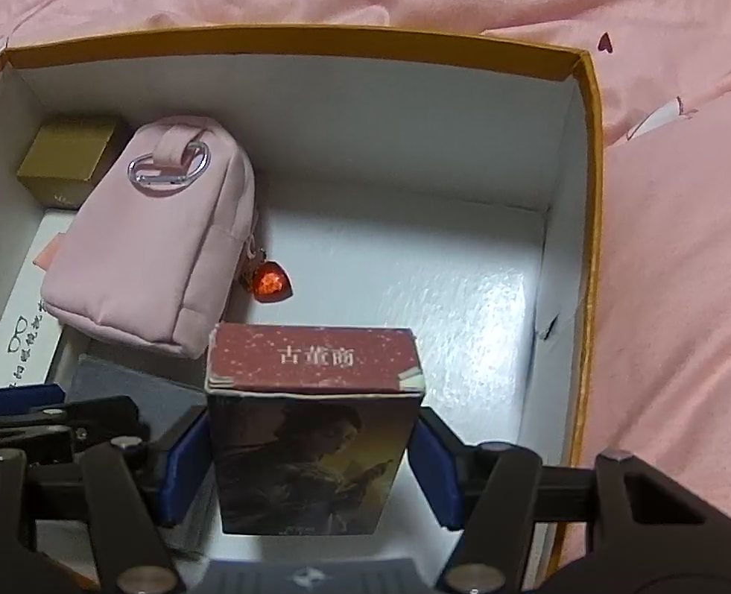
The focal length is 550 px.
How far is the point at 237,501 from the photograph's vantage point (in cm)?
14.2

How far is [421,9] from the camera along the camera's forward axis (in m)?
0.333

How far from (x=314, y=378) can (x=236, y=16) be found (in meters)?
0.336

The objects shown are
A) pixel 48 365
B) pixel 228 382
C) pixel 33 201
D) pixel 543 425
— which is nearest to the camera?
pixel 228 382

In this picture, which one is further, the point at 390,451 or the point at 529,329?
the point at 529,329

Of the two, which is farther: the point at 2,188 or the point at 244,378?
the point at 2,188

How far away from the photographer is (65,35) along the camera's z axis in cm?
33.8

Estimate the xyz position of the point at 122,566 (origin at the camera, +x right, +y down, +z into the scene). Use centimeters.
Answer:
(-2.9, 3.3, 5.7)

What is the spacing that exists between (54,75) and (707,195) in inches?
12.75

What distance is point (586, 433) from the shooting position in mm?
191

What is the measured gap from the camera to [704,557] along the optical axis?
0.187 ft

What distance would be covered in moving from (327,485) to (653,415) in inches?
4.39

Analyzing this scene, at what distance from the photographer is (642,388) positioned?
0.178 metres

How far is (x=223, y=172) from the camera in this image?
0.245m

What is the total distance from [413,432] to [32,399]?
16.6cm

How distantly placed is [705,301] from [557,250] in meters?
0.070

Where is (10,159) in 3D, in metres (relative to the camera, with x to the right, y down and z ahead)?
(-0.199, -0.078, 0.263)

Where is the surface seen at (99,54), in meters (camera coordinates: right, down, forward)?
(-0.128, -0.119, 0.233)

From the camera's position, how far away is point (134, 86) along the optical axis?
25.1 cm

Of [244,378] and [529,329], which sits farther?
[529,329]

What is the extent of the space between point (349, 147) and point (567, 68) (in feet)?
0.382

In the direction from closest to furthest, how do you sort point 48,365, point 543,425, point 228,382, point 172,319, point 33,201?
point 228,382 → point 543,425 → point 172,319 → point 48,365 → point 33,201

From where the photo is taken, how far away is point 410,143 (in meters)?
0.255
